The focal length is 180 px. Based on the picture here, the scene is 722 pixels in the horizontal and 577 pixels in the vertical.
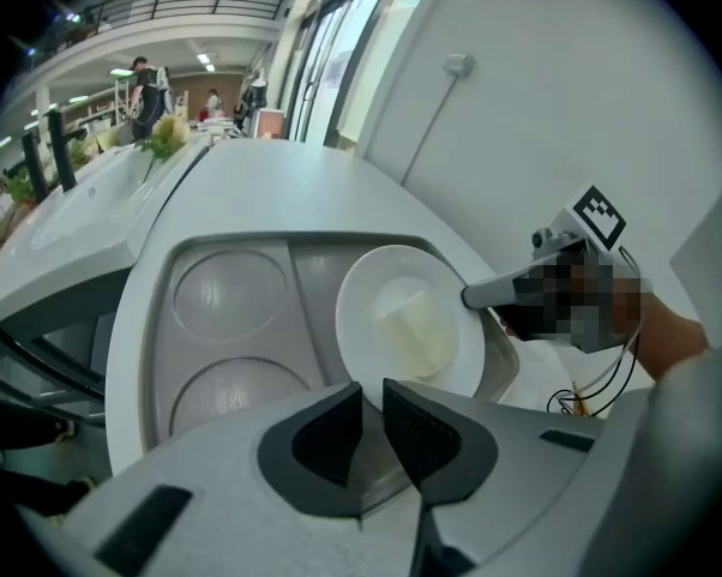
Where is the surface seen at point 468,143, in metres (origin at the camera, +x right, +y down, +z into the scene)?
(0.346, -0.476, 0.444)

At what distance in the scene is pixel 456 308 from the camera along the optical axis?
0.167 metres

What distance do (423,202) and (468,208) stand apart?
0.590ft

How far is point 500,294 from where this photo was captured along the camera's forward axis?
14.4 centimetres

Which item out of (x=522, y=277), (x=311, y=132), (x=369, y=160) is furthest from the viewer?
(x=311, y=132)

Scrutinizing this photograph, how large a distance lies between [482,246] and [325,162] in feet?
1.904

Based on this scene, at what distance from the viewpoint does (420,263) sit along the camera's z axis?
161mm

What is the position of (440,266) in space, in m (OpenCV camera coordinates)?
(0.078, -0.021, 0.169)

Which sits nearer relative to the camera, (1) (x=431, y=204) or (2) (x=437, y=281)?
(2) (x=437, y=281)

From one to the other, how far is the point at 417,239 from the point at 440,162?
51.0 centimetres

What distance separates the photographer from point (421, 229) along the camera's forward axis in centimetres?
36.7

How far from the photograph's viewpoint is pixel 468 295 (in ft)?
0.541

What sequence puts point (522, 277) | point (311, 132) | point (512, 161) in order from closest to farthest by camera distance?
point (522, 277), point (512, 161), point (311, 132)

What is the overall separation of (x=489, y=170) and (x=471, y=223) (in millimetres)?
178

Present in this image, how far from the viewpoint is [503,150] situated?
373 mm

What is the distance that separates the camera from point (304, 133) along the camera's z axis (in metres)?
1.893

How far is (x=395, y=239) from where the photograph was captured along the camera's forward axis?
0.249 metres

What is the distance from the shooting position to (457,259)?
0.335 m

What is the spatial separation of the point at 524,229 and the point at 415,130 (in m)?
0.553

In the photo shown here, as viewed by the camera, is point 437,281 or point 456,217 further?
point 456,217

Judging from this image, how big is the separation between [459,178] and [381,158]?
0.399 metres

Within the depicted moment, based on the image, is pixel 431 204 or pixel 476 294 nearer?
pixel 476 294

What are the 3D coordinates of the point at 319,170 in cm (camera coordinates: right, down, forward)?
(-11.4, -32.3, 44.2)
